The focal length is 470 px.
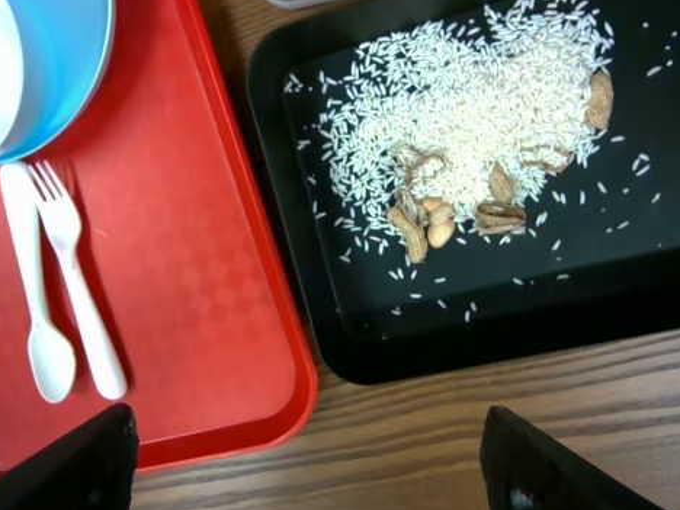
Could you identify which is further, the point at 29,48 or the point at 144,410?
the point at 144,410

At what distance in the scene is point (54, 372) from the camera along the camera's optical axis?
300mm

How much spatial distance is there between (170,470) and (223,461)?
0.040 metres

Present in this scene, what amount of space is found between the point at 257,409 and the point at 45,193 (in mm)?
190

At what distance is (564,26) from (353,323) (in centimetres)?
19.3

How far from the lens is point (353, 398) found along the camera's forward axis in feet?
0.985

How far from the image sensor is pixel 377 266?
278mm

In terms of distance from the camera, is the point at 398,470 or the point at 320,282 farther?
the point at 398,470

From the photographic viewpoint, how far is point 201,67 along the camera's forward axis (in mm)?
260

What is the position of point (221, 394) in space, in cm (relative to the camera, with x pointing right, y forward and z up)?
(-7.8, 30.4, -9.1)

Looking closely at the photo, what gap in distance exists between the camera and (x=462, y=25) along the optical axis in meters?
0.248

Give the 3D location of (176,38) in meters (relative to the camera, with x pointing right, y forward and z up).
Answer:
(-0.093, 0.259, 0.122)

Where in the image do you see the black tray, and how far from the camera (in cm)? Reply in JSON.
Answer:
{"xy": [661, 270], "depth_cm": 26.7}

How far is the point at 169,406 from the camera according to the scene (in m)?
0.309

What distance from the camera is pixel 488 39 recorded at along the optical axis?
24.8 cm

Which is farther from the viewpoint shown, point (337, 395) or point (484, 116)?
point (337, 395)

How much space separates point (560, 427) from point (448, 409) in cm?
6.7

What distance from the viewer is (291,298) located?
0.272m
